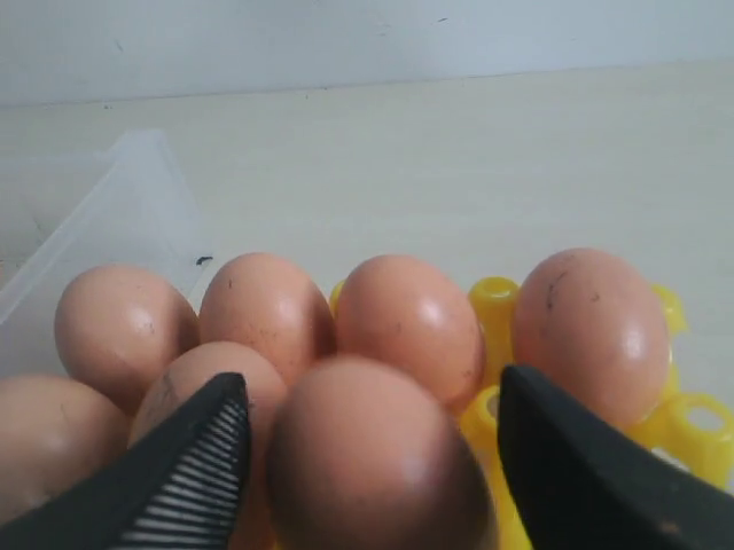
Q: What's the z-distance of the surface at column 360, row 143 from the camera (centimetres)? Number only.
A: 36.5
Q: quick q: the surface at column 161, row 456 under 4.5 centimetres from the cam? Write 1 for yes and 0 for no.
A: 0
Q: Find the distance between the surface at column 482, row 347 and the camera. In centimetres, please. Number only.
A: 16.3
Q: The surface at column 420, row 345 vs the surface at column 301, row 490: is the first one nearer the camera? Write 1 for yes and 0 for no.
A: 0
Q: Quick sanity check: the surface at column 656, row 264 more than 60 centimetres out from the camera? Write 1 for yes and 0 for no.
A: 0
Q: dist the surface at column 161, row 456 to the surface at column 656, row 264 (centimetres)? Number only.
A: 23.3
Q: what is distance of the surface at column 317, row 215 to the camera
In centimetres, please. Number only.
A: 31.1
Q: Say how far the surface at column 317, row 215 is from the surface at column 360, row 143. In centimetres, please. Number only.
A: 7.8
